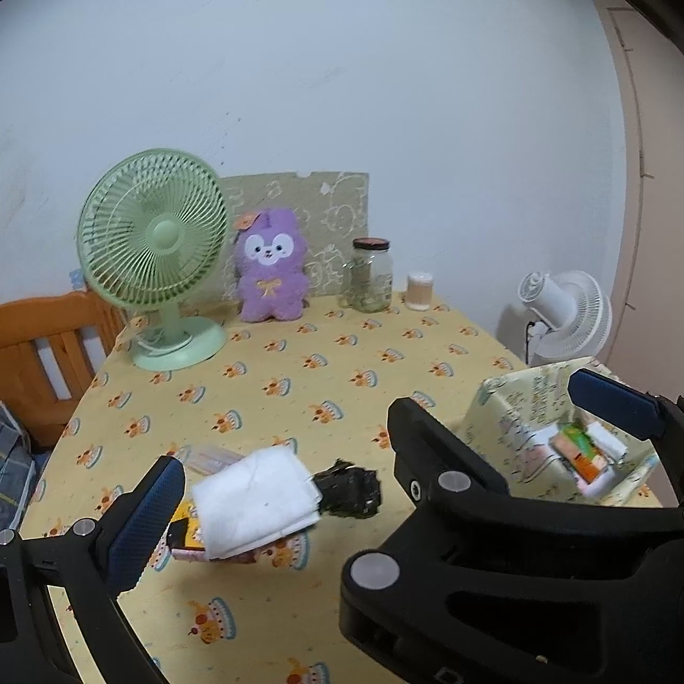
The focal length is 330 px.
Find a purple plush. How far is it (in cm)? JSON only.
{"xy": [270, 250], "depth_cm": 57.0}
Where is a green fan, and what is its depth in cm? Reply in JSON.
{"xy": [152, 224], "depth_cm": 32.9}
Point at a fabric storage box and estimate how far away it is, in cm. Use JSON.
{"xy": [539, 395], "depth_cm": 27.5}
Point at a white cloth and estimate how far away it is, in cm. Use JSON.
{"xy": [263, 497], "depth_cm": 21.6}
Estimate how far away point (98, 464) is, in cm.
30.3
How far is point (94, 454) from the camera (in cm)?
31.5
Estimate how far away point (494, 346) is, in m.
0.505
